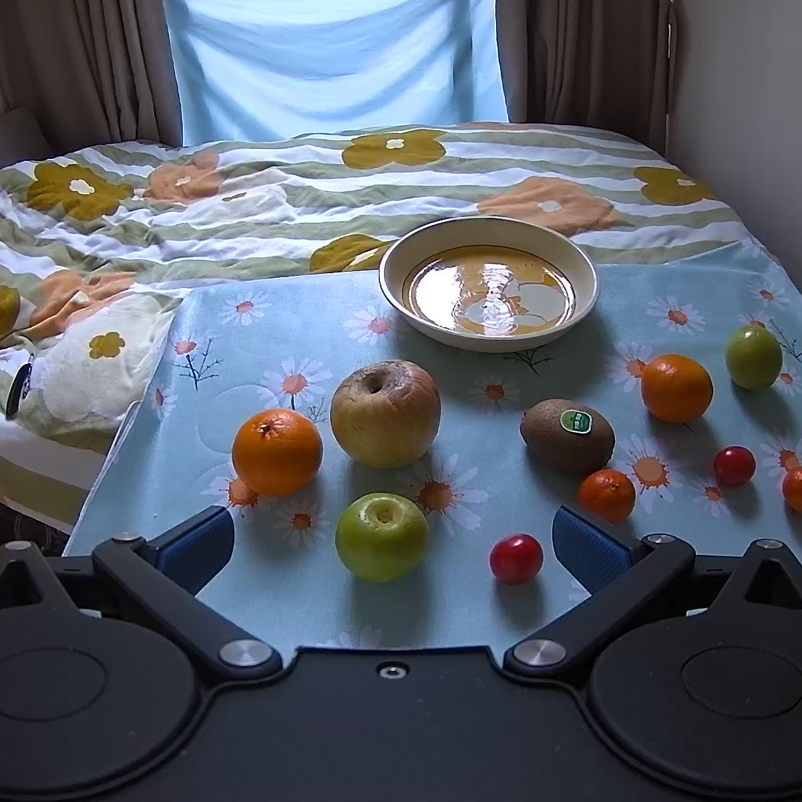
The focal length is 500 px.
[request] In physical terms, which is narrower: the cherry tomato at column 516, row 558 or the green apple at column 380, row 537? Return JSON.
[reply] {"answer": "cherry tomato"}
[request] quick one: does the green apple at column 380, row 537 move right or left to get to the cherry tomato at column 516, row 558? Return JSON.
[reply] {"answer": "right"}
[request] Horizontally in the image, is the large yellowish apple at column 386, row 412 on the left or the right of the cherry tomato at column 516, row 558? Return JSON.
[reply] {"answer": "left"}
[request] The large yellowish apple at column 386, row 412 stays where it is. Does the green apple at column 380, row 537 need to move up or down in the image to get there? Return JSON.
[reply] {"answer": "up"}
